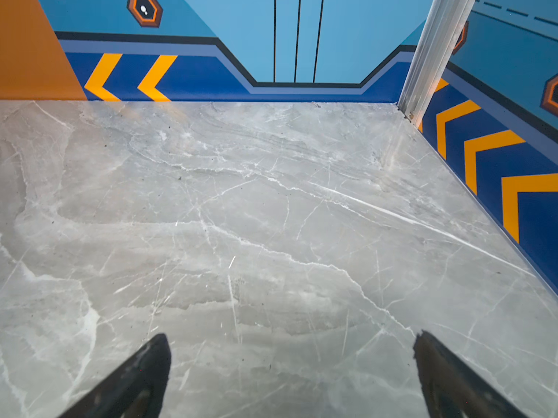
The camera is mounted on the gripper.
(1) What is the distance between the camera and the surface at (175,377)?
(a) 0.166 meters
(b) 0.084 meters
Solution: (a) 0.166 meters
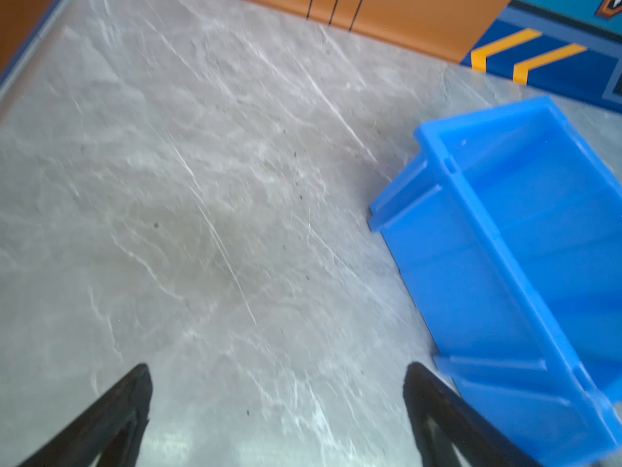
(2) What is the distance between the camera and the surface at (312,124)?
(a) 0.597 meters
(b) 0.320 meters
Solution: (b) 0.320 meters
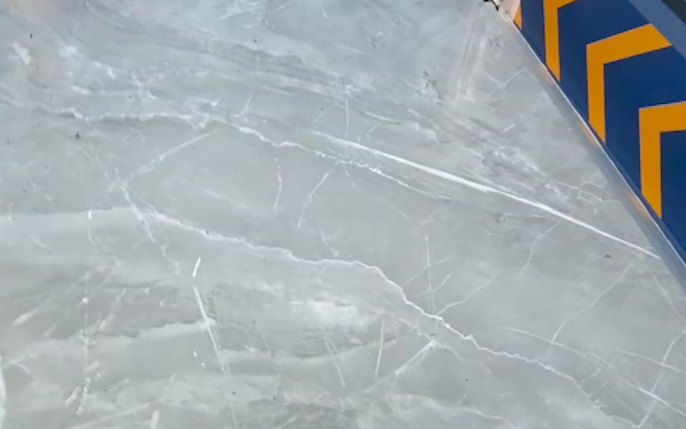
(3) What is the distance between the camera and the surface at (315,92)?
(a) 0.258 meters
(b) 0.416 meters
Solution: (b) 0.416 meters
